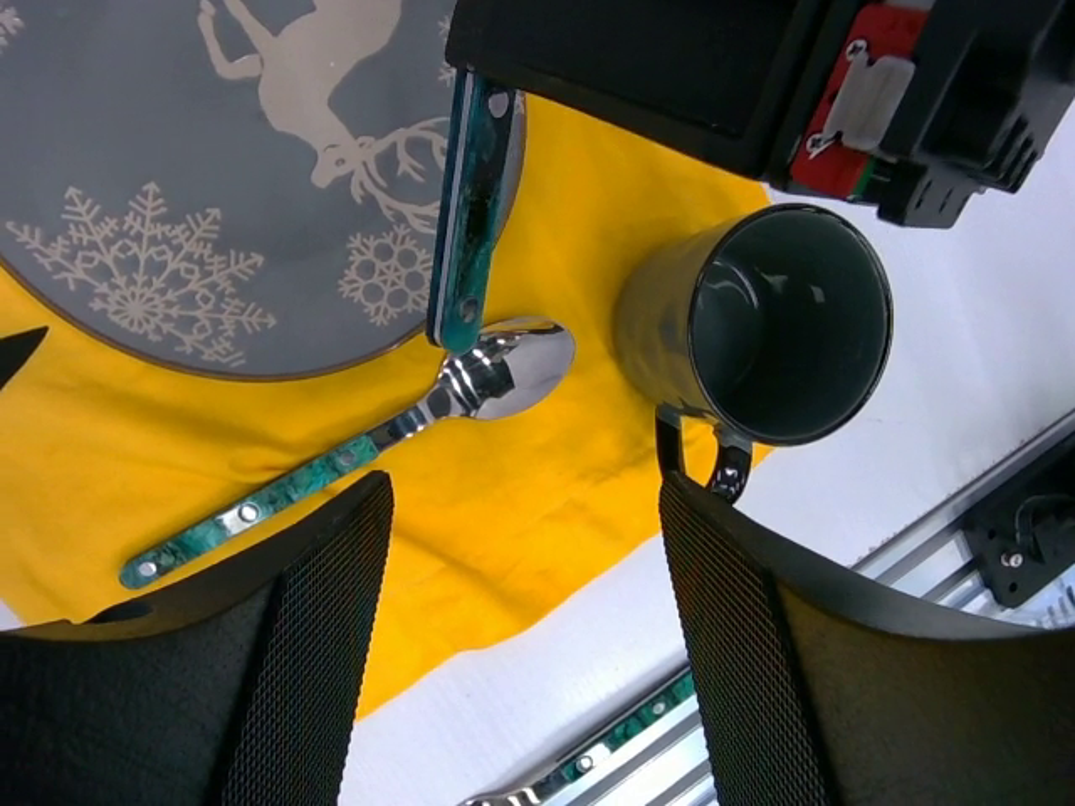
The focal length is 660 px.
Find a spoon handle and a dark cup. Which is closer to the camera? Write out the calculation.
Spoon handle: at (311, 477), depth ≈ 28.0 cm
Dark cup: at (756, 323), depth ≈ 32.8 cm
Compare the depths: 28.0 < 32.8
Closer to the camera: spoon handle
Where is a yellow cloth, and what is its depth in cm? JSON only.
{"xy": [121, 449], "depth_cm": 25.9}
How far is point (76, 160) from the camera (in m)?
0.242
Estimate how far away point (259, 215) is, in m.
0.264
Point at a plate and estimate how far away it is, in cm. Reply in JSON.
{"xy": [222, 167], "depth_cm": 25.9}
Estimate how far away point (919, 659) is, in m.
0.052
